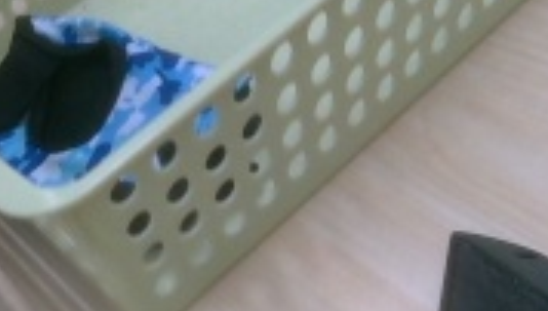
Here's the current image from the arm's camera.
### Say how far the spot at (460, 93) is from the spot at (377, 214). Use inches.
roughly 2.5 inches

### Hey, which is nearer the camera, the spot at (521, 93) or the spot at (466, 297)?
Should be the spot at (466, 297).

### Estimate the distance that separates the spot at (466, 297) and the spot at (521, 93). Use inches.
7.3 inches or so.

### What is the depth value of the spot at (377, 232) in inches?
Looks like 9.2 inches.

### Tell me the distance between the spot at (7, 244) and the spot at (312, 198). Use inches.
I'd say 4.8 inches.

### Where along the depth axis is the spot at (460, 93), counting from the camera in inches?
Roughly 10.6 inches from the viewpoint.

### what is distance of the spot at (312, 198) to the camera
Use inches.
It's 9.7 inches away.

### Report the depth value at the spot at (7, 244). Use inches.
Around 10.0 inches.

